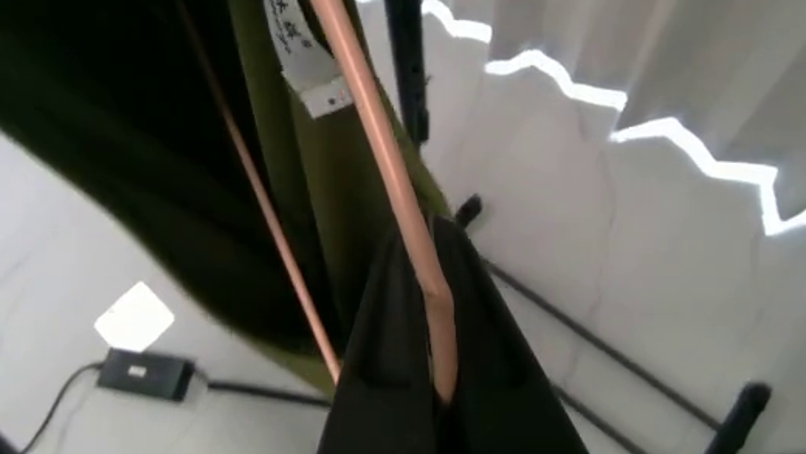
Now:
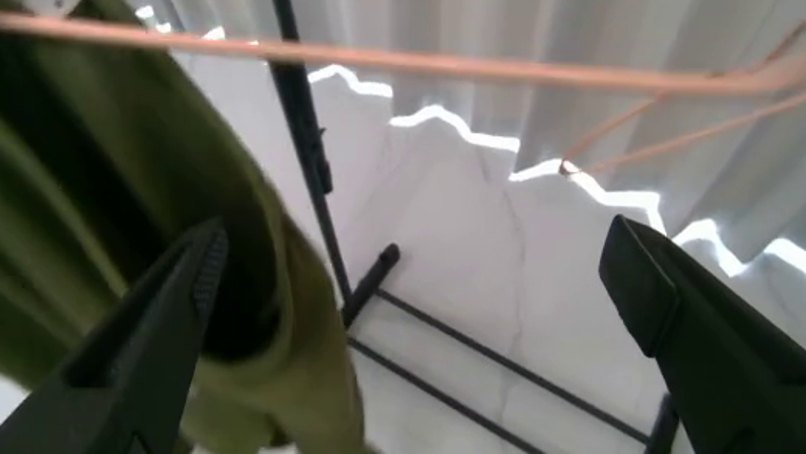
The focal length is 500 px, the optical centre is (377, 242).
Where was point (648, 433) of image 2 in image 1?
[721, 420]
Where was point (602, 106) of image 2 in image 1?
[730, 67]
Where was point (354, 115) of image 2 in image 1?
[447, 57]
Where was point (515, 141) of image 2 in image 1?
[621, 97]
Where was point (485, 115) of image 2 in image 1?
[591, 67]
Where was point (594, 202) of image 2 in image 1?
[699, 172]
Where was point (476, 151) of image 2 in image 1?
[575, 105]
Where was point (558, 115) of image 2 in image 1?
[676, 73]
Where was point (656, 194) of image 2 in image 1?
[774, 169]
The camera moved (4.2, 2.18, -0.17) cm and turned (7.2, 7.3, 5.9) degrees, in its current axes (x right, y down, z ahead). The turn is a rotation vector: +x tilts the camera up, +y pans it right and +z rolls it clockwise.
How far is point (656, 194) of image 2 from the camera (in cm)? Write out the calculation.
Same point in image 1: (774, 169)
Lens distortion: too large to triangulate
Depth by eye ≈ 126.0 cm
